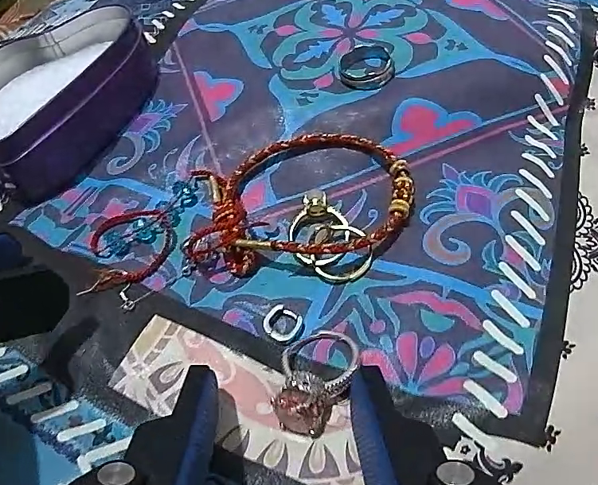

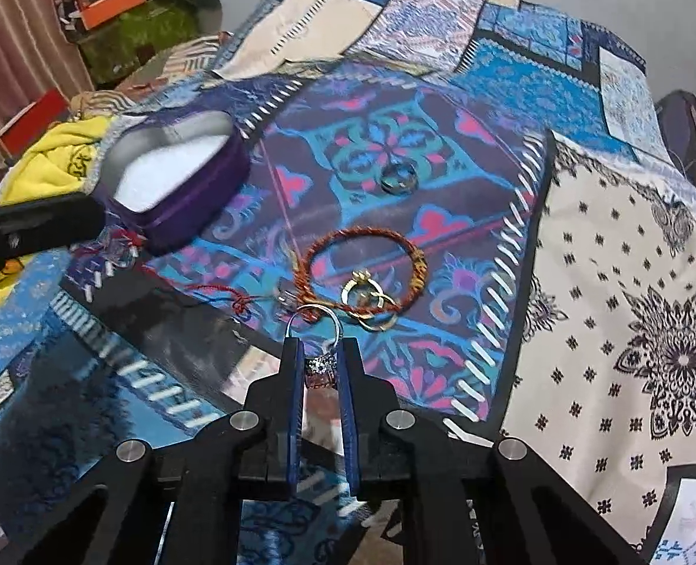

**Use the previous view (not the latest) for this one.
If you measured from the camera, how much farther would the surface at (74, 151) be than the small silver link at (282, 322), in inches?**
About 1.7 in.

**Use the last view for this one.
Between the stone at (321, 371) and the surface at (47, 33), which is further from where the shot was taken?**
The surface at (47, 33).

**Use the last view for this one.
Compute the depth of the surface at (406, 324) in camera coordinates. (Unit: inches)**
About 6.5 in.

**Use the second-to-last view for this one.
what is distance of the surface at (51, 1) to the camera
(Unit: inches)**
About 35.4 in.

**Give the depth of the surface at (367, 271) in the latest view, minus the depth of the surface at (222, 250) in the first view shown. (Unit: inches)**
1.1 in.

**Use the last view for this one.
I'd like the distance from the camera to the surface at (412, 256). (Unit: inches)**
About 7.2 in.

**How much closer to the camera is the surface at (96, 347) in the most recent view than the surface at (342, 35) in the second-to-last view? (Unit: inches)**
2.0 in.

